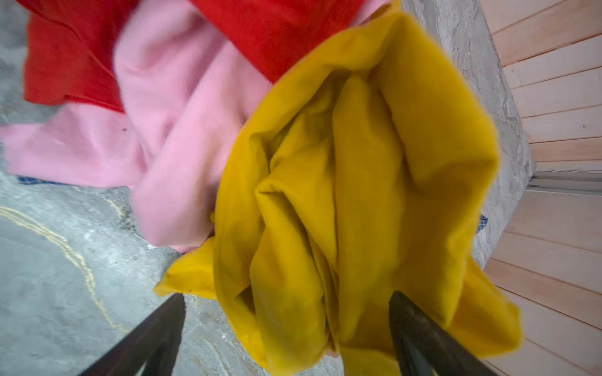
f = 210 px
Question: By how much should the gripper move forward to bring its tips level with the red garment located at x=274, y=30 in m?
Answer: 0.041

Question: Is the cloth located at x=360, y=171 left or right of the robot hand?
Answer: right

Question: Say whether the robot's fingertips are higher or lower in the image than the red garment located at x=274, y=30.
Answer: lower

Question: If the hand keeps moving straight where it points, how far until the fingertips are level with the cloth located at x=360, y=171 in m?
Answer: 0.021

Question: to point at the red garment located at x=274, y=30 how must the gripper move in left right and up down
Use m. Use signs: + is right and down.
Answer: (-0.003, -0.101)

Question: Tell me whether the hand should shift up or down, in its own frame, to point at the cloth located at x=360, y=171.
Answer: up

